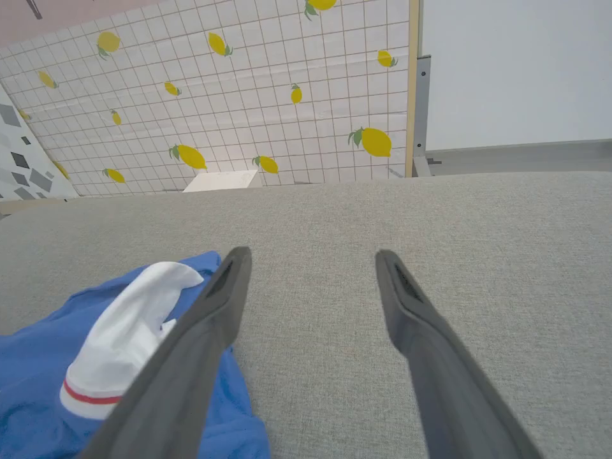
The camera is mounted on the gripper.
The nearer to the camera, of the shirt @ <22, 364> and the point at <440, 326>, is the point at <440, 326>.
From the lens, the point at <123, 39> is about eighty-three centimetres away.
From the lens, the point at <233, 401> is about twenty-one centimetres away.
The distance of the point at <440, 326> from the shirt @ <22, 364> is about thirty-four centimetres.
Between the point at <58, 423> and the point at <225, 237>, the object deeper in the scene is the point at <225, 237>.
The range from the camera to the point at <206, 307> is eight centimetres.
